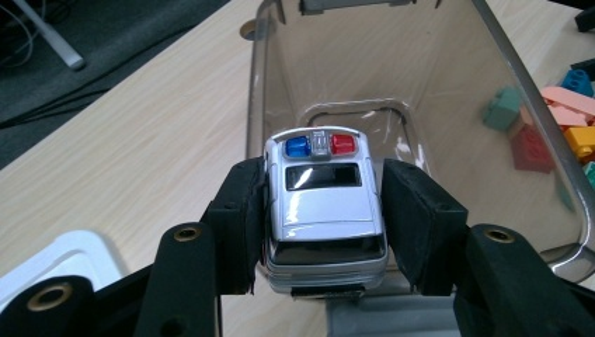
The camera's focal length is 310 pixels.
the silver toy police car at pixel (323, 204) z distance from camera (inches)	3.6
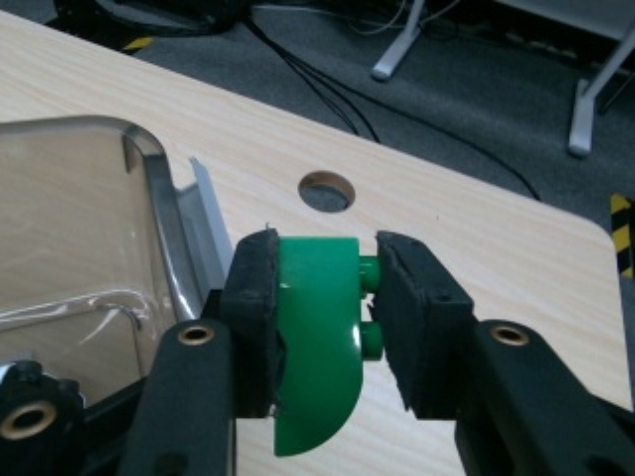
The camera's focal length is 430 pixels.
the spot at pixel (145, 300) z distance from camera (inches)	11.0
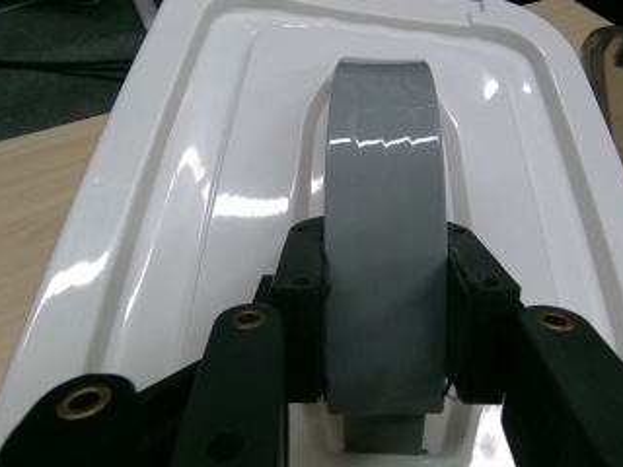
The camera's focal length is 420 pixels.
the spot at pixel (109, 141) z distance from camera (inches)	5.8
